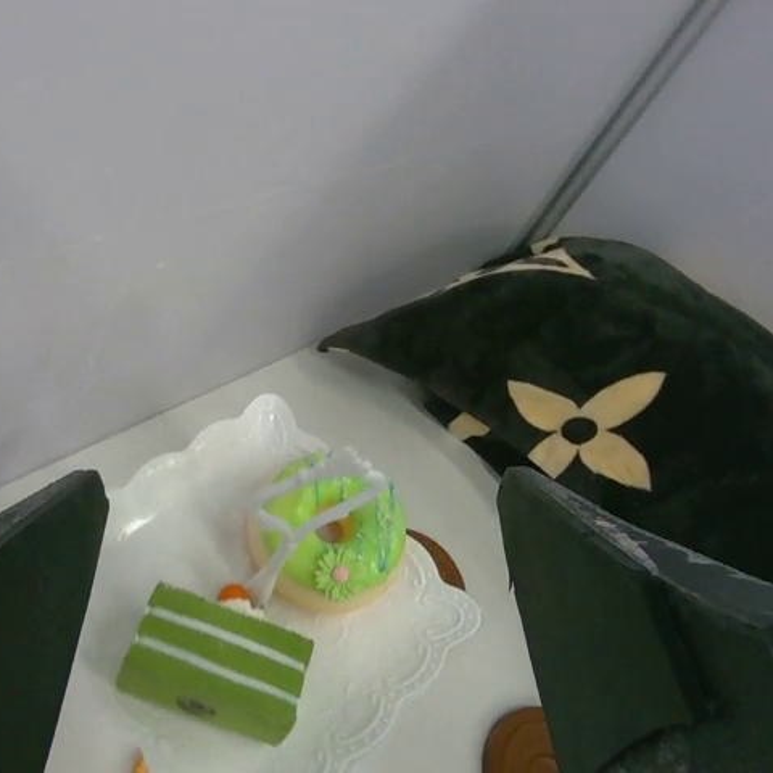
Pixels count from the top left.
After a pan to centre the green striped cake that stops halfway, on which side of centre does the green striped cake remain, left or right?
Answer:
left
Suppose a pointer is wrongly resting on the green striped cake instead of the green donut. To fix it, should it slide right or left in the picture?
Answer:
right
